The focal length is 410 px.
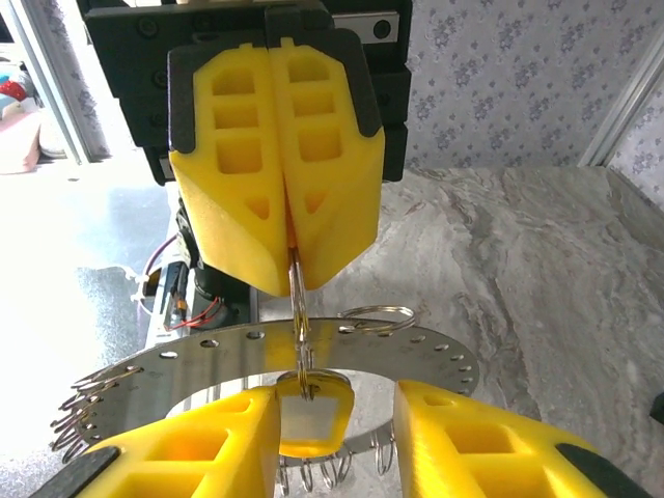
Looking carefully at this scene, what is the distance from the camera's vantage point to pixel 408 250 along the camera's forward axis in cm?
61.1

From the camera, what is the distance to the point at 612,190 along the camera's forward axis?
2.514 feet

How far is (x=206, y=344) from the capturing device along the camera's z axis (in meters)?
0.10

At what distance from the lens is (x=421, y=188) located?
72.3cm

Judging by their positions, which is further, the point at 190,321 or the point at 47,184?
the point at 47,184

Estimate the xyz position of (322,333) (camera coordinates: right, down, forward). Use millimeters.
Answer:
(-3, 21, 103)

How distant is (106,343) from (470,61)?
69.8 centimetres

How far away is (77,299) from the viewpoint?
50.5cm

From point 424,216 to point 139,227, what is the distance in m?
0.45

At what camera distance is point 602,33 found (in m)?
0.69

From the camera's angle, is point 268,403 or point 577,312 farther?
point 577,312

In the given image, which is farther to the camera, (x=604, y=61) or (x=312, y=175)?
(x=604, y=61)

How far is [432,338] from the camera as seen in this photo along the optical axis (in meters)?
0.11

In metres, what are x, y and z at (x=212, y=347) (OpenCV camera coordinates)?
(-0.031, 0.025, 0.104)

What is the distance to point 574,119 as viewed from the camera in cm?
80.9

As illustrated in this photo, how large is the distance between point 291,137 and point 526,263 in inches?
23.54

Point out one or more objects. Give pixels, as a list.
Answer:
- keyring [405,326]

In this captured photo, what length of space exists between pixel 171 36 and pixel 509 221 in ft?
2.15
